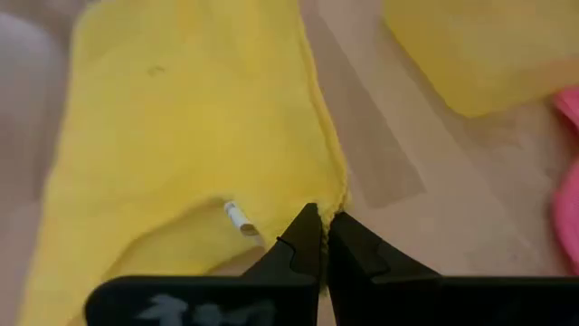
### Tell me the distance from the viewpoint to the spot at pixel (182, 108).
About 26.3cm

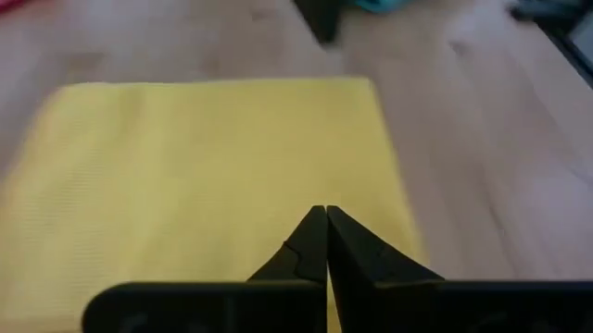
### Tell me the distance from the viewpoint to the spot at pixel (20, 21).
About 26.5cm

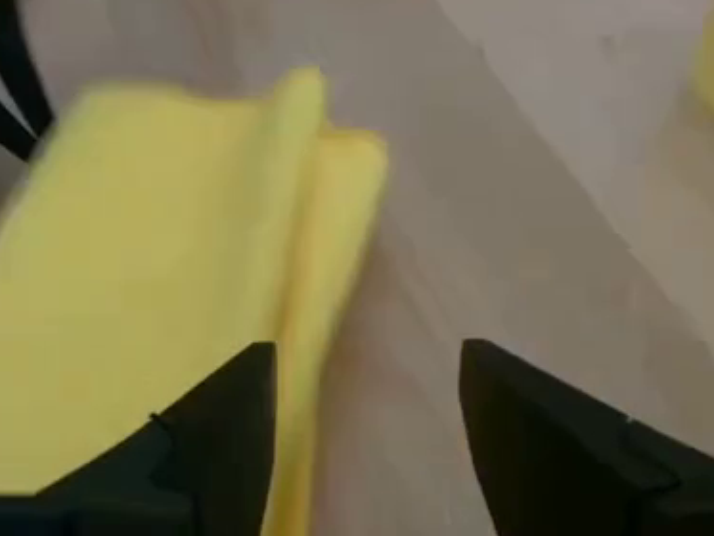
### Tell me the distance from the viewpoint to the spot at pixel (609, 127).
About 22.5cm

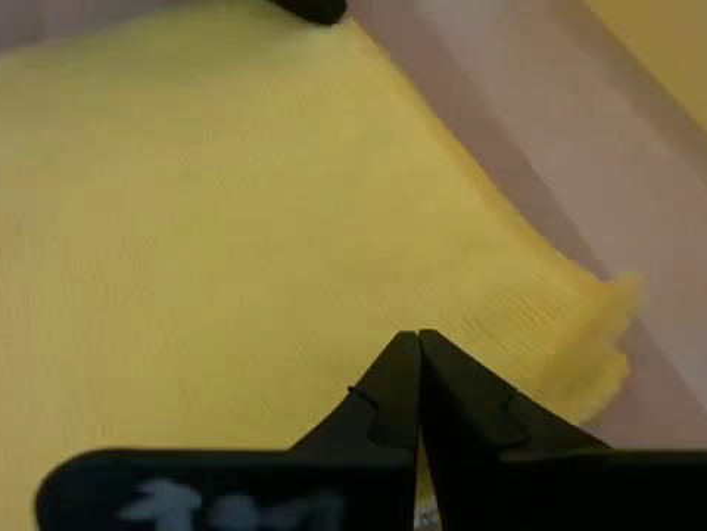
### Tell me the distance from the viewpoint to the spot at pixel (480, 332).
About 12.5cm

